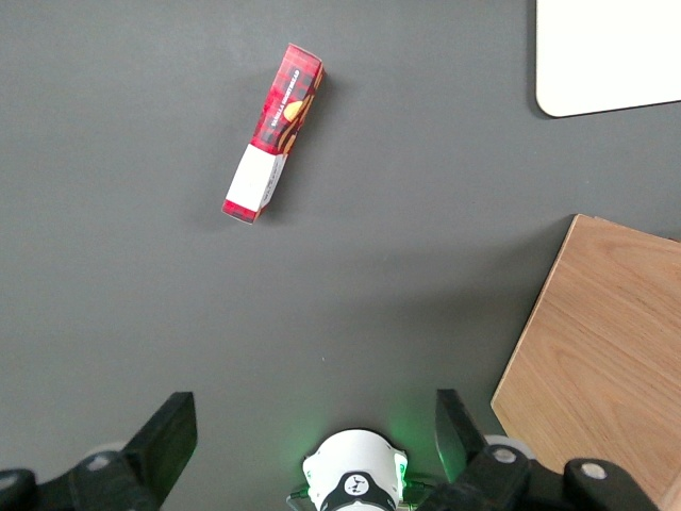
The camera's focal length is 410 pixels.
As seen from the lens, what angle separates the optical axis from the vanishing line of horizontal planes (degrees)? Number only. 74
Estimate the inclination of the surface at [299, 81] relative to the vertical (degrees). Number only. 90
